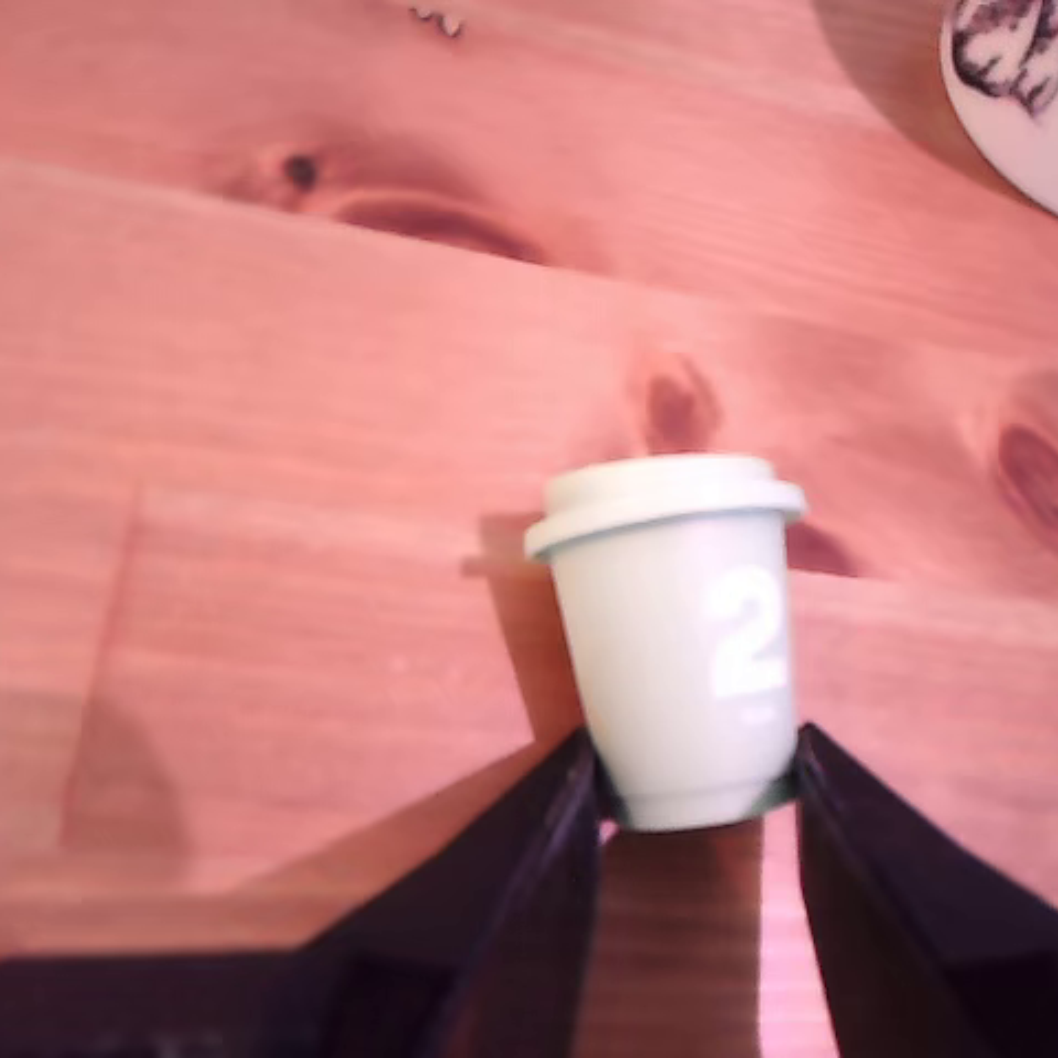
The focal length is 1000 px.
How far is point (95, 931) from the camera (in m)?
0.11
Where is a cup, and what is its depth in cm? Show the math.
Location: (662, 545)
Edge pixels: (664, 457), (664, 829)
Size in the image = 829 - 457 = 372 px
True size ~ 4.3 cm
Distance from the camera = focal length * true size / size in the image = 1000 * 4.3 / 372 = 11.6 cm
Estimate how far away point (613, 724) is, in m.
0.12
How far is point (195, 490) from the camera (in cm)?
13.4
